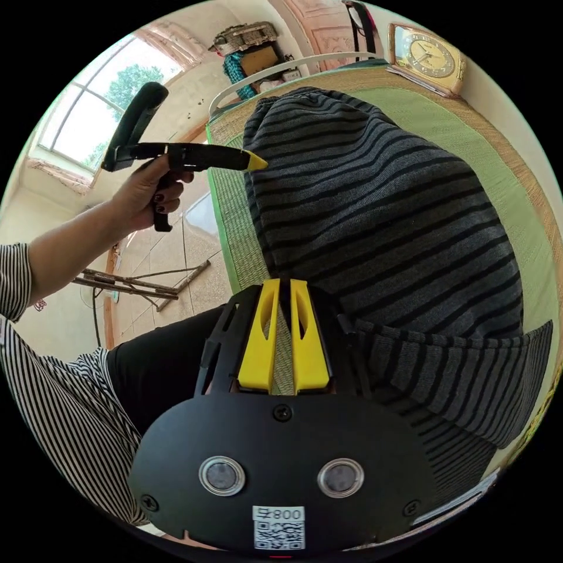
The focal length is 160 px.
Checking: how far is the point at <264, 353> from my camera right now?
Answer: Depth: 6.9 cm.
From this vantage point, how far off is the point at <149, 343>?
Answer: About 15.5 cm.
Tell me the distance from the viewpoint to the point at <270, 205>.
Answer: Maybe 15.4 cm.
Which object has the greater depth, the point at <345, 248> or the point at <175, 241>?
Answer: The point at <175, 241> is further away.
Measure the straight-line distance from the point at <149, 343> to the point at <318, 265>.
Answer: Somewhere around 21.6 cm.
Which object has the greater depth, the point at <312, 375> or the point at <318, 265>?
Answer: That would be the point at <318, 265>.
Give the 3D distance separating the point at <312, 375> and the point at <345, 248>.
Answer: roughly 10.5 cm
